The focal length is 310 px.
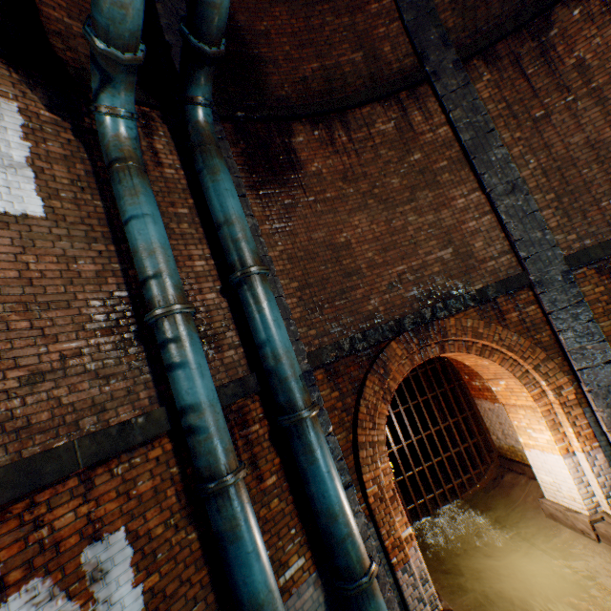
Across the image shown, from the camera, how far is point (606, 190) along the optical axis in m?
5.84

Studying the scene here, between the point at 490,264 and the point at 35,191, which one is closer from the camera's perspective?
the point at 35,191

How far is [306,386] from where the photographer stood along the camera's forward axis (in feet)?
15.7

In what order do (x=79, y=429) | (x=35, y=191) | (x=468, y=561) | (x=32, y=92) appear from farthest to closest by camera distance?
(x=468, y=561) > (x=32, y=92) > (x=35, y=191) > (x=79, y=429)

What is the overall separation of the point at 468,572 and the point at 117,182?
9.10 metres

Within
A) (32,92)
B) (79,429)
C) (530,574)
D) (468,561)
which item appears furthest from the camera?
(468,561)

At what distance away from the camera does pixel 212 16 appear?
391 cm

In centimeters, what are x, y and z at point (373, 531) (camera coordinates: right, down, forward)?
(107, 353, 477)

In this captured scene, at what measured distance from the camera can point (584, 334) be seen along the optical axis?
5707 millimetres

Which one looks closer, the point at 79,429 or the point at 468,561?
the point at 79,429

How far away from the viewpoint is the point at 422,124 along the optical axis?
678 cm

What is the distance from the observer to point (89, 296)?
11.6 ft

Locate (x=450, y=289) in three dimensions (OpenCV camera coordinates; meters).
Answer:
(2.95, -0.32, 6.23)

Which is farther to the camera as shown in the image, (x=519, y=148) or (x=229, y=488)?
(x=519, y=148)

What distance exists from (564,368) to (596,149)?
426 cm

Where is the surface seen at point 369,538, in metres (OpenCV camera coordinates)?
(0.95, 3.45, 4.52)

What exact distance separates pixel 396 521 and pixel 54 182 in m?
6.78

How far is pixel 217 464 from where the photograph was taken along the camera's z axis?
3.32m

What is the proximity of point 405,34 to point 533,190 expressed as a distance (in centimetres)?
456

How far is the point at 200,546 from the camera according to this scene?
3428 millimetres

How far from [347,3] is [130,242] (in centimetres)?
756

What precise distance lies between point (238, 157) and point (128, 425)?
16.0ft

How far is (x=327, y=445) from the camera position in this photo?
4.26 m
